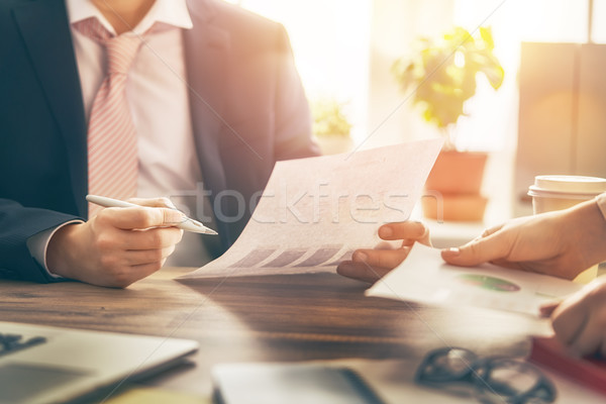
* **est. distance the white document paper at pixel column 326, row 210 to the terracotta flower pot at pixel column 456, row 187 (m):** 1.3
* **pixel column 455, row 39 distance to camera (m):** 2.2
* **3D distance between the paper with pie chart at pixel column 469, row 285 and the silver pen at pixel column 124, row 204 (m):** 0.4
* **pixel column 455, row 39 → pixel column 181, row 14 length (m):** 1.1
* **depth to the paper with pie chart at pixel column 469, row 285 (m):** 0.8
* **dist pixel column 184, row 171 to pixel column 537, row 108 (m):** 0.9
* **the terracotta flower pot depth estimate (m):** 2.1
